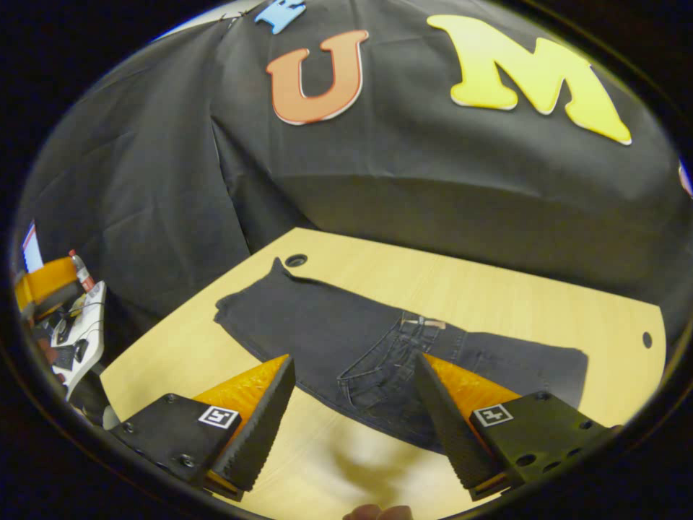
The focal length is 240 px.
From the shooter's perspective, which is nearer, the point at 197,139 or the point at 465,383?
the point at 465,383

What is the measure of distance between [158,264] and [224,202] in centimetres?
40.1

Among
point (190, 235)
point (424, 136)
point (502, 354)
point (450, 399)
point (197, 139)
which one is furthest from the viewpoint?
point (190, 235)

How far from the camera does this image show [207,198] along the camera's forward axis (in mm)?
618

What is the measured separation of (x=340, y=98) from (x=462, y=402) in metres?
0.542

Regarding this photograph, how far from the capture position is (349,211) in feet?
1.780

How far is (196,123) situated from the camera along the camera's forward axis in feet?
1.544

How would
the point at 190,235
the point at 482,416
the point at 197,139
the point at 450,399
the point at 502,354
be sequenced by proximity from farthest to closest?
the point at 190,235, the point at 197,139, the point at 502,354, the point at 450,399, the point at 482,416

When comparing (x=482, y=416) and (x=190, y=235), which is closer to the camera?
(x=482, y=416)

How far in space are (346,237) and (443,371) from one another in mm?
512

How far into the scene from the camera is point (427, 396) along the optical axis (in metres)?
0.107

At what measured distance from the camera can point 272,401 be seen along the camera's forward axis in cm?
9.0

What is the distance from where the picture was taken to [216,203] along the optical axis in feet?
2.051

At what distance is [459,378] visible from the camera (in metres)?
0.102

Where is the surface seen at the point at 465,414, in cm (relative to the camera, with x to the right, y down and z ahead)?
(5.1, 7.6, 6.8)

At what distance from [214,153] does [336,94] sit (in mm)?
410

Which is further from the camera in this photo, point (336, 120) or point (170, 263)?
point (170, 263)

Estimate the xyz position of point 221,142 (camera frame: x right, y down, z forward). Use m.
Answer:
(-0.362, -0.384, 0.510)

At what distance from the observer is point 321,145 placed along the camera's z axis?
1.489 feet

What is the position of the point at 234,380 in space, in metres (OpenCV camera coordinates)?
(-0.063, 0.076, 0.101)

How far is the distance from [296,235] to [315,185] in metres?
0.192

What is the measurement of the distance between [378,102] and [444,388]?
1.650 ft

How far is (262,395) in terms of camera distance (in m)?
0.090
